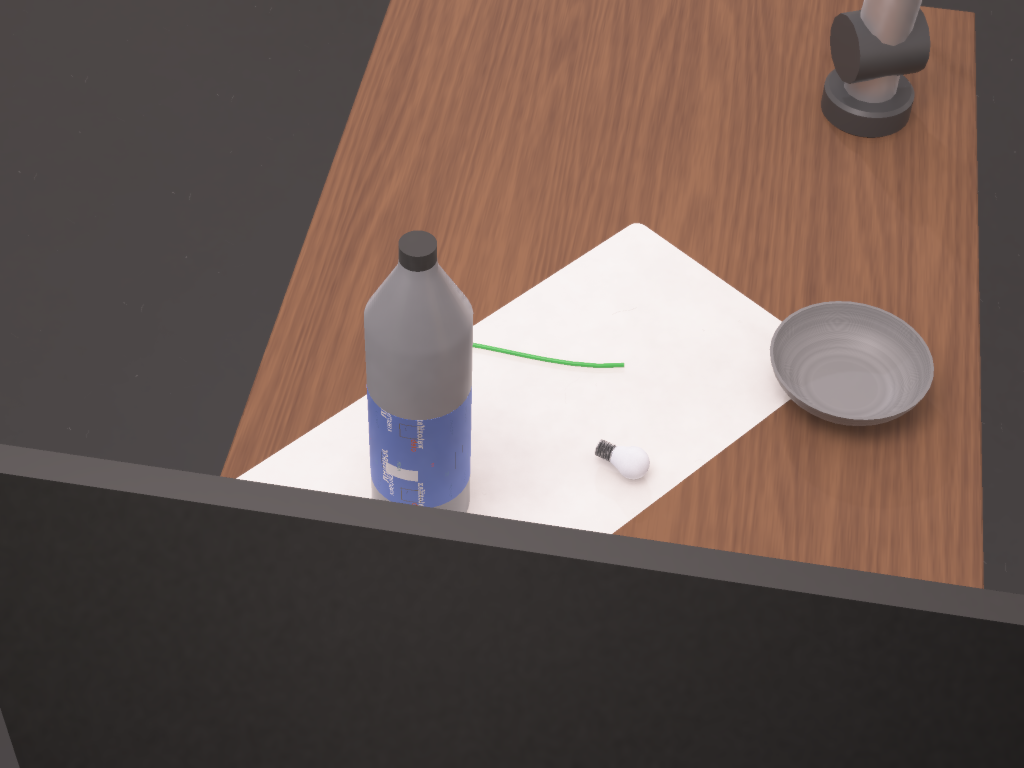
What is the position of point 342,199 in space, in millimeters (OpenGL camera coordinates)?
(-177, 193, -1902)

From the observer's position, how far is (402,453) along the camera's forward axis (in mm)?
1522

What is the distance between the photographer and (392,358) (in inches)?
56.74

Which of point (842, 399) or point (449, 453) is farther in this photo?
point (842, 399)

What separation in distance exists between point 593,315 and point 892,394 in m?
0.299

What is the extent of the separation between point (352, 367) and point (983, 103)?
166.8 cm

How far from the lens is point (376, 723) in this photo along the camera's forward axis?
3.688ft

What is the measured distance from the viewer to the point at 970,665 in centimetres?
98.2

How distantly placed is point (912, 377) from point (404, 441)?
1.704 ft

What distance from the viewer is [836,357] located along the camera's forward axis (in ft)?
5.776

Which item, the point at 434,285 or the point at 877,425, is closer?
the point at 434,285

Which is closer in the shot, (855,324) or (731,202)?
(855,324)

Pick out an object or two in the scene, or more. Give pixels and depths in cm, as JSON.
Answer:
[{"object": "bottle", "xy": [419, 382], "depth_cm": 145.5}]

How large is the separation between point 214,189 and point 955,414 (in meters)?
1.463

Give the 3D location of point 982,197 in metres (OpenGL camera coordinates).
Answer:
(0.744, 0.295, -2.878)

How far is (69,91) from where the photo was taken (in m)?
2.992

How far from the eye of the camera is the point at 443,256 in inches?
72.73

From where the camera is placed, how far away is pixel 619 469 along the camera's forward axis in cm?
164.2
